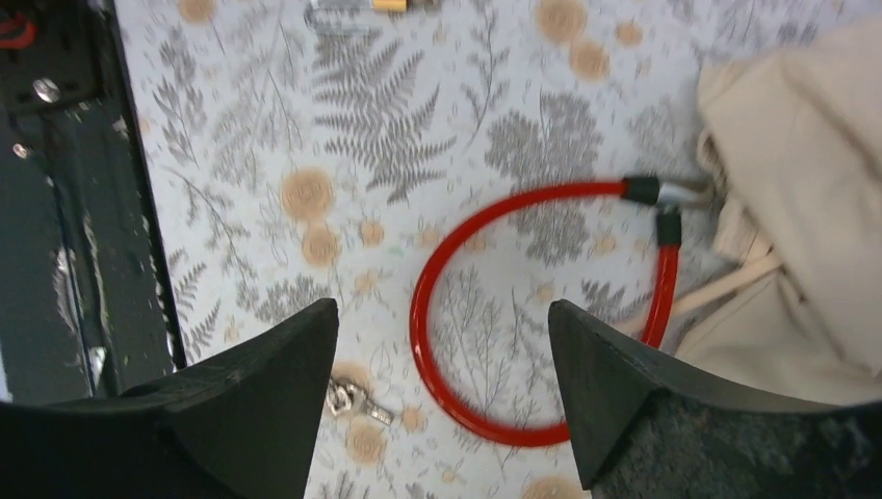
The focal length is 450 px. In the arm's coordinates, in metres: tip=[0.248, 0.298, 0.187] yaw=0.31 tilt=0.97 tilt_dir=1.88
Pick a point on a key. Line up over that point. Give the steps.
Key: at (362, 404)
Where the gripper would land: (446, 302)
Gap right in the picture ≈ -0.061 m
Gap up in the picture ≈ -0.074 m
Picture right, in the arm's axes = (cos(yaw), sin(yaw)) = (cos(0.31), sin(0.31)) = (0.952, 0.305)
Picture up, in the arm's axes = (-sin(yaw), cos(yaw)) = (-0.305, 0.952)
Move = gap right · picture right + gap up · picture up = -0.061 · (0.952, 0.305) + (-0.074) · (-0.305, 0.952) = (-0.036, -0.089) m
New position = tip + move = (0.248, 0.298) + (-0.036, -0.089) = (0.212, 0.209) m
Length of the move = √((-0.036)² + (-0.089)²) = 0.096 m
Lined up before moving (within 0.02 m)? 0.096 ≥ 0.02, so no
